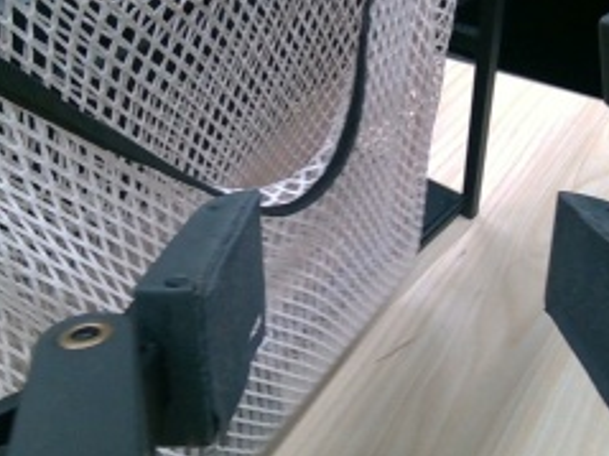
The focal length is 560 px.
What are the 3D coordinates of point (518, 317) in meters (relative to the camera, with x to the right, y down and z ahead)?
(0.134, 0.056, 0.336)

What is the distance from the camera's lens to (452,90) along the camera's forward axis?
53.4cm

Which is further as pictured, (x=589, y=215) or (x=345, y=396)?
(x=345, y=396)

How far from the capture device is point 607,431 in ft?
0.914

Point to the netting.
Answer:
(75, 156)

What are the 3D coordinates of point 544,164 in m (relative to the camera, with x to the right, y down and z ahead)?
(0.199, -0.053, 0.439)

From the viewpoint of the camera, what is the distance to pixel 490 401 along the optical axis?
299 millimetres

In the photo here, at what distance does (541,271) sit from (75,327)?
341mm

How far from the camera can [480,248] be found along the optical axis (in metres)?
0.380

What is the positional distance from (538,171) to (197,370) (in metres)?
0.417

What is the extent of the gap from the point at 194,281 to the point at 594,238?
6.3 centimetres

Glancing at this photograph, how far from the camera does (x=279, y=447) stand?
295mm

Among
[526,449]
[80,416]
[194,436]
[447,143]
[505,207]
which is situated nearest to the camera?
[80,416]

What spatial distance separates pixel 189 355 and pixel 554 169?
42.4 centimetres

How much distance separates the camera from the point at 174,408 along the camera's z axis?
0.081m

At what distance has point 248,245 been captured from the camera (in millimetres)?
97

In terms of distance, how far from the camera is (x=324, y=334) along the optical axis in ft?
0.967
